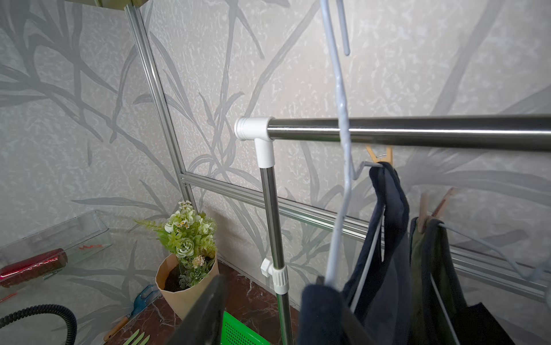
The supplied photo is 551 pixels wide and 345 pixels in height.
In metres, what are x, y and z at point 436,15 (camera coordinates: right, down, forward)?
(0.231, -0.203, 0.266)

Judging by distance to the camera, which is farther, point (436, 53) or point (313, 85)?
point (313, 85)

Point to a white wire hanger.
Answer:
[338, 98]

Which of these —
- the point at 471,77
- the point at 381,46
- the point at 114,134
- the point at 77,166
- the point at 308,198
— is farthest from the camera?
the point at 114,134

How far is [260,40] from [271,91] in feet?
0.325

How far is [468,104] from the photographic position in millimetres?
279

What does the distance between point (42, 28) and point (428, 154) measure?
0.923m

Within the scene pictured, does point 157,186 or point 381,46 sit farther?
point 157,186

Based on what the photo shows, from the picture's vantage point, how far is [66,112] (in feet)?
1.797

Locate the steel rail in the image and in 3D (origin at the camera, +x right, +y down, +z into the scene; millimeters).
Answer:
(432, 130), at (115, -28, 137)

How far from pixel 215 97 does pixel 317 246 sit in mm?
502

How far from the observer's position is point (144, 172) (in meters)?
0.732

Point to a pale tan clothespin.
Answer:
[424, 215]

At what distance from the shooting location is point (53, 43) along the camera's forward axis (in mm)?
512

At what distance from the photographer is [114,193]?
665mm

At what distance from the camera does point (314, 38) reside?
0.363 metres

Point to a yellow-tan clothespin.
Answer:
(381,158)

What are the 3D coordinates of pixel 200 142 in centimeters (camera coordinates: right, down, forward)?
(-24.9, -10.4, 69.6)

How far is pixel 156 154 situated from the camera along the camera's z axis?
0.754 metres

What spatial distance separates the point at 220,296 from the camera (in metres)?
0.080

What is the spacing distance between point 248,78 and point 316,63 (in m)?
0.178
